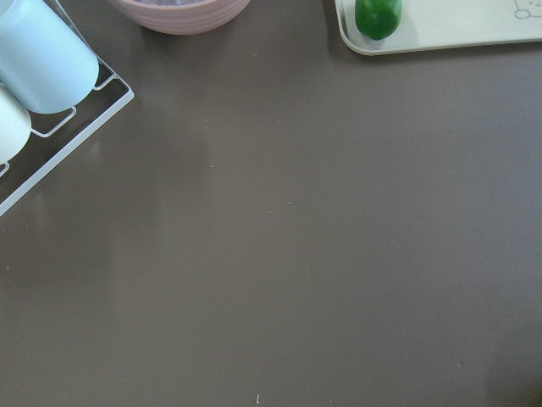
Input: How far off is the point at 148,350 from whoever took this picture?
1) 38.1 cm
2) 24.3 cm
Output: 1
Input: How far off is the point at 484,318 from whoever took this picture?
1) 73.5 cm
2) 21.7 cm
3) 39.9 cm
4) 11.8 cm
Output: 3
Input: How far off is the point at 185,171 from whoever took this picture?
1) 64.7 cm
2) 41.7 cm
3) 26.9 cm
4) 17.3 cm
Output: 2
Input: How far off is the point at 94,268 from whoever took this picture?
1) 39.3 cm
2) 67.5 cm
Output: 1
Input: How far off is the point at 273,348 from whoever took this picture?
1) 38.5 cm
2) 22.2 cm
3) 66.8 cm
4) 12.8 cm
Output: 1
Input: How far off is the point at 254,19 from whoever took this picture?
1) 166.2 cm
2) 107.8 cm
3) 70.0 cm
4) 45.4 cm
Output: 4
